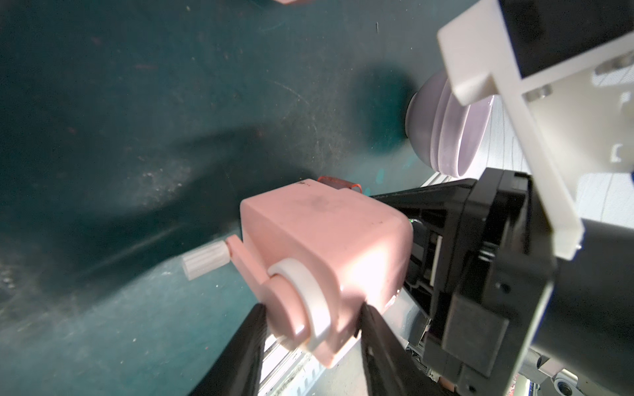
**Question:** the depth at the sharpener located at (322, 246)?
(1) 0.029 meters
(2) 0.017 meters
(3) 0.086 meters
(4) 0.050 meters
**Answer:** (3) 0.086 meters

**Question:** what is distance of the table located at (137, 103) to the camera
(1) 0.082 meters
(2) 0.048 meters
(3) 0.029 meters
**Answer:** (1) 0.082 meters

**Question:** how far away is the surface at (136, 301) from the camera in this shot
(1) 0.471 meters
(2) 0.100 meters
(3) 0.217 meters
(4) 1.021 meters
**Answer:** (2) 0.100 meters

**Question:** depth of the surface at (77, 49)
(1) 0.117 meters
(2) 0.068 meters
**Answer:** (2) 0.068 meters

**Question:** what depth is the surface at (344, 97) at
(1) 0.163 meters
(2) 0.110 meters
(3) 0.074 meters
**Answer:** (1) 0.163 meters

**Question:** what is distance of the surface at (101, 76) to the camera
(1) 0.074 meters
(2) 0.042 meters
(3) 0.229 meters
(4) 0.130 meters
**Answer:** (1) 0.074 meters

